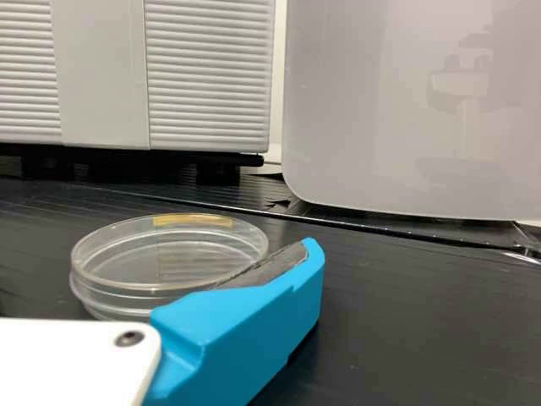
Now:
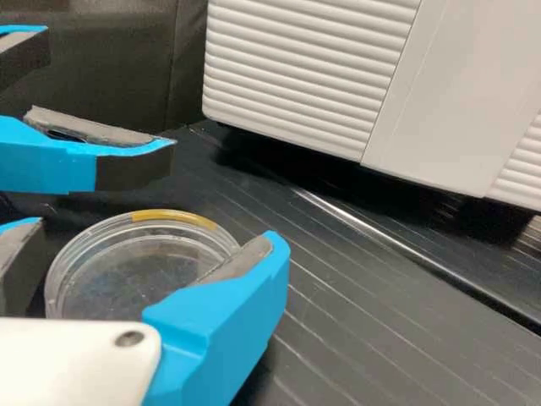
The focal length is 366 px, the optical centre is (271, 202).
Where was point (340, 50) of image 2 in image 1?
out of view
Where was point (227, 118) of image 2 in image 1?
out of view
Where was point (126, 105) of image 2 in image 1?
out of view
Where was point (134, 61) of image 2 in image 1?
out of view
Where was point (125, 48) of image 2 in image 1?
out of view
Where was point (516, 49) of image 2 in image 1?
out of view
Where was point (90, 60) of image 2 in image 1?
out of view
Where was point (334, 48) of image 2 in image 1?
out of view
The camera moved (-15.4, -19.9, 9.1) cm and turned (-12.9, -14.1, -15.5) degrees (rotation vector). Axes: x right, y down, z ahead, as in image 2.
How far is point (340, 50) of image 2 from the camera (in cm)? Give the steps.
Same point in image 1: out of view, so can't triangulate
Depth ≈ 23.7 cm
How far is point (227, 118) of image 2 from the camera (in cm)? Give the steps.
Same point in image 1: out of view, so can't triangulate
Depth ≈ 28.3 cm
